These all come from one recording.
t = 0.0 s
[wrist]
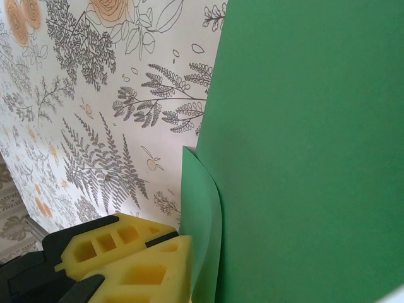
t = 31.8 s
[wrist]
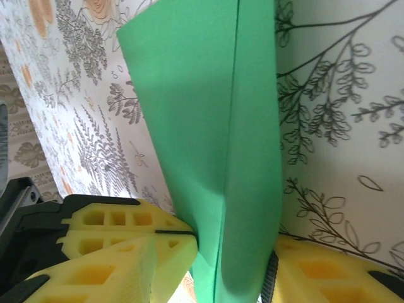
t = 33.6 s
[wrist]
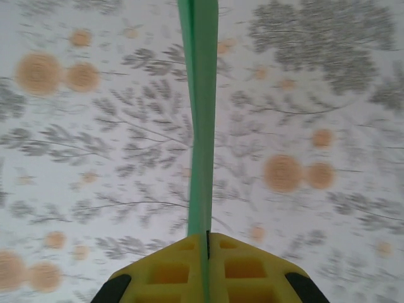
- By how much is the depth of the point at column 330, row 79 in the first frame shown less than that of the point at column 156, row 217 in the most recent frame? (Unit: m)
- 0.172 m
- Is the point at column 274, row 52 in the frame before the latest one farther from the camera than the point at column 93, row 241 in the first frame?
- No
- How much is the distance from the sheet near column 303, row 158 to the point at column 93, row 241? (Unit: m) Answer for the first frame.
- ~0.113 m
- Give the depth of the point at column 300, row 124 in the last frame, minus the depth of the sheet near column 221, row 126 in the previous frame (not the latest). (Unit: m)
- 0.162 m
